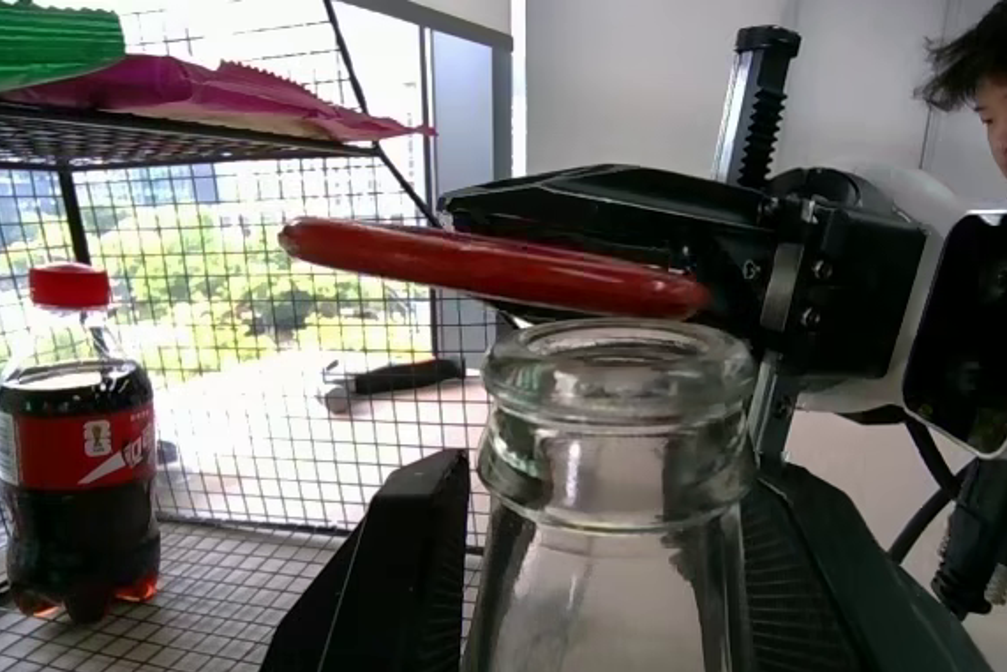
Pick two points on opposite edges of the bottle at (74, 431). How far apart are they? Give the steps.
Actual size ≈ 15.6 cm
Endpoints: (66, 265), (84, 621)
Apparent size = √((84 - 66)² + (621 - 265)²) = 356 px
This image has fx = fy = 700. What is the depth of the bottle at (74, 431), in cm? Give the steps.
Distance from the camera = focal length · actual size / apparent size = 700 · 15.6 / 356 = 30.7 cm
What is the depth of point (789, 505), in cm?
8.4
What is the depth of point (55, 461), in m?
0.282
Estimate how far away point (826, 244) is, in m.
0.138
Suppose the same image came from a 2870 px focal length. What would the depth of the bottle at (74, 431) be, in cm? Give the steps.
Distance from the camera = focal length · actual size / apparent size = 2870 · 15.6 / 356 = 125.8 cm
